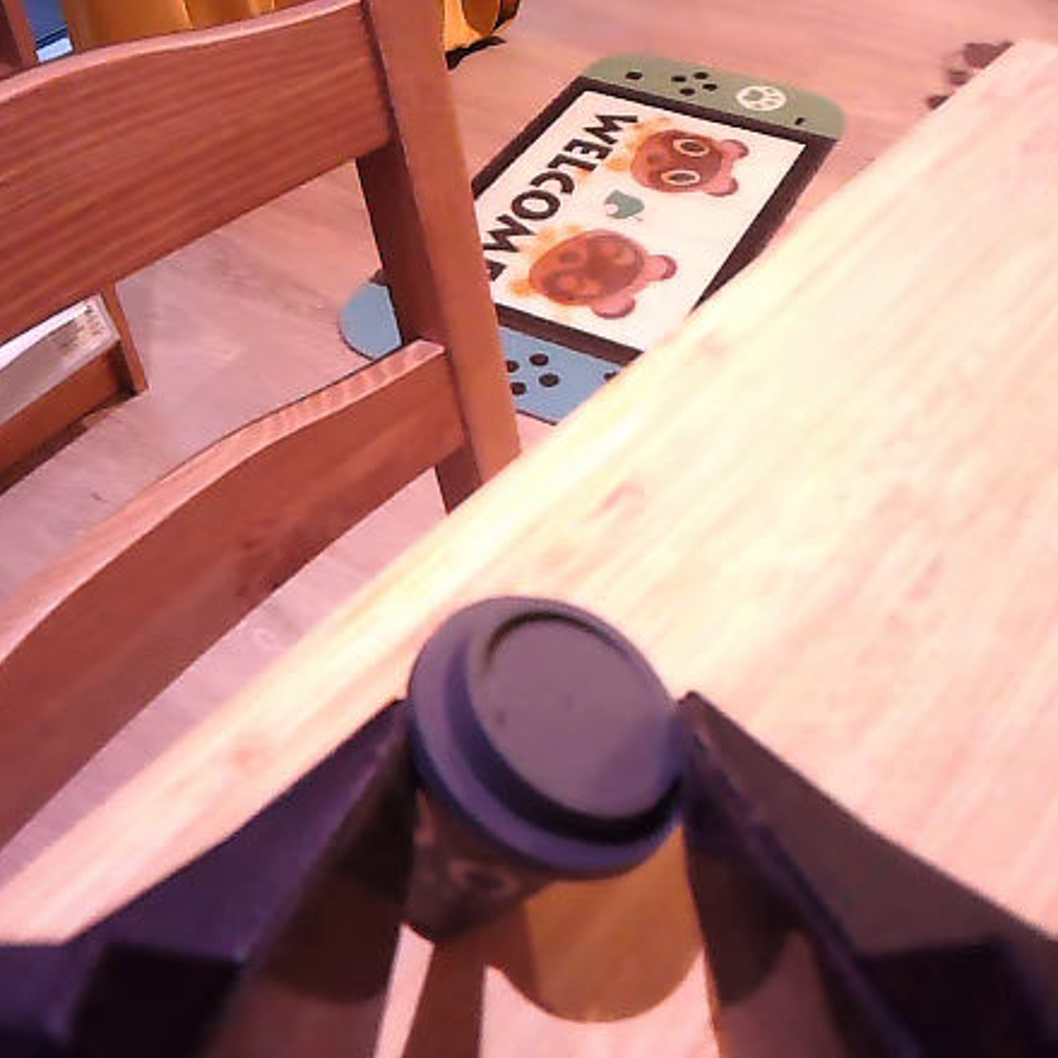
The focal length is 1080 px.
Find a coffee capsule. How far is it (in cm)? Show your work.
Location: (547, 720)
Edge pixels: (544, 884), (547, 601)
Apparent span = sqrt((547 - 544)^2 + (884 - 601)^2) = 283 px
True span: about 3.3 cm
Depth = focal length * true span / apparent span = 1080 * 3.3 / 283 = 12.6 cm
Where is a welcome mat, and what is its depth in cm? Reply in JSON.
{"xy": [611, 215], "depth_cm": 152.8}
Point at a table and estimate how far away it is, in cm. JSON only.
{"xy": [972, 458], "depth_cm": 21.2}
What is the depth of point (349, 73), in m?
0.348
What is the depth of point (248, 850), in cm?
9.0
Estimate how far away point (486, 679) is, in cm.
12.2
